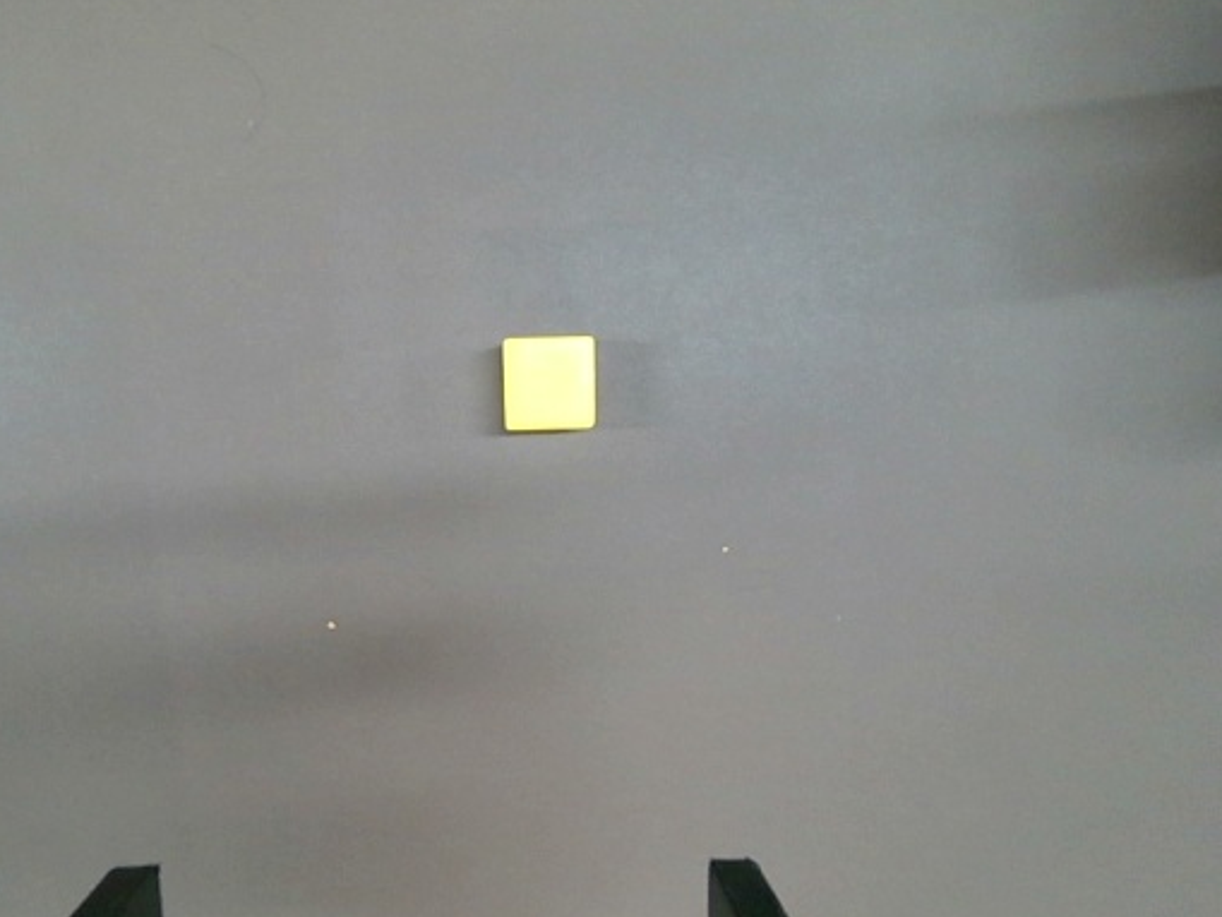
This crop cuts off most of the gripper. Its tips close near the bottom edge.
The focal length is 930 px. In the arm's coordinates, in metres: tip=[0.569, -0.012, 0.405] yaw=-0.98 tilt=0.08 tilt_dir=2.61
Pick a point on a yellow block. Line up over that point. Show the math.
Yellow block: pixel (550, 385)
Where the gripper would land: (521, 538)
Error right in the image ≈ 0.018 m
Error up in the image ≈ 0.091 m
Image right, in the arm's axes = (cos(yaw), sin(yaw)) = (cos(-0.98), sin(-0.98)) = (0.557, -0.830)
Image up, in the arm's axes = (-sin(yaw), cos(yaw)) = (0.830, 0.557)
Move = error right · image right + error up · image up = 0.018 · (0.557, -0.830) + 0.091 · (0.830, 0.557) = (0.086, 0.036) m
New position = tip + move = (0.569, -0.012) + (0.086, 0.036) = (0.655, 0.024) m
Distance to move = √(0.086² + 0.036²) = 0.093 m
Lined up before moving (within 0.02 m)? 0.093 ≥ 0.02, so no
